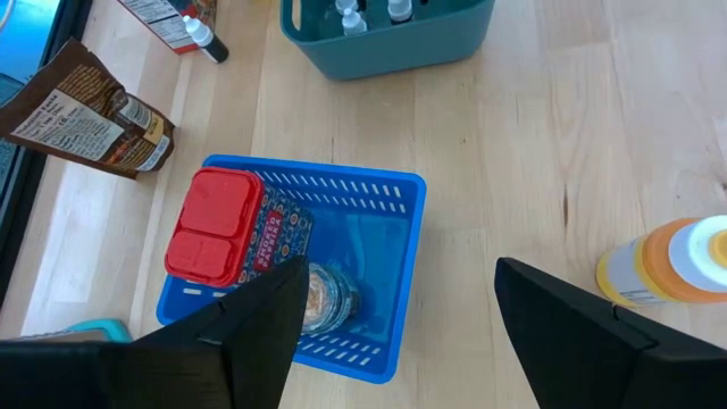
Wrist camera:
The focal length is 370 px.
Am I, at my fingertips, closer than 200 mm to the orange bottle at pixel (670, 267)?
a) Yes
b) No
a

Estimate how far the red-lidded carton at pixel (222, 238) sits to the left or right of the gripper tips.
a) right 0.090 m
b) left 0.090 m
b

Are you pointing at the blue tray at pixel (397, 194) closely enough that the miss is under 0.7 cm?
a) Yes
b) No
b

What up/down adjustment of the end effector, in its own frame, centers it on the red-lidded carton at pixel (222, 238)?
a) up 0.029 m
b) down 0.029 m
b

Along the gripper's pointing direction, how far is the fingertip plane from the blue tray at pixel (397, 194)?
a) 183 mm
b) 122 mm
b

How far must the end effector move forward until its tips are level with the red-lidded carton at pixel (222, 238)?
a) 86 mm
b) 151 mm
a

